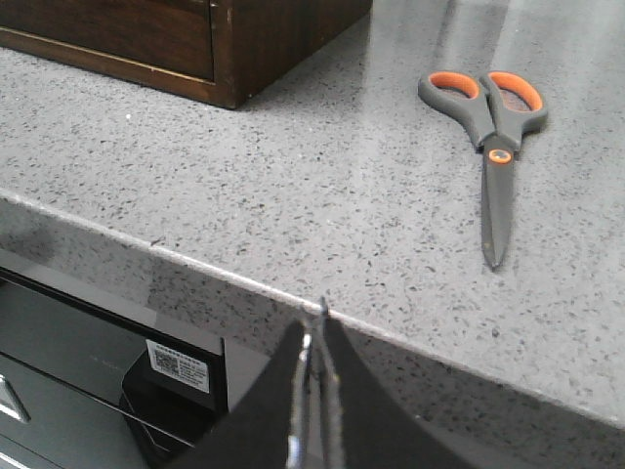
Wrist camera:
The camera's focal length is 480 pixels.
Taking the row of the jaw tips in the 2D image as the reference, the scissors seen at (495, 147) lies above it.
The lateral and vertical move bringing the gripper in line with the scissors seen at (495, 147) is 10 cm right and 2 cm up.
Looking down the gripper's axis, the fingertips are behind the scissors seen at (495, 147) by 17 cm.
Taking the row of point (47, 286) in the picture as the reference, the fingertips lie below it.
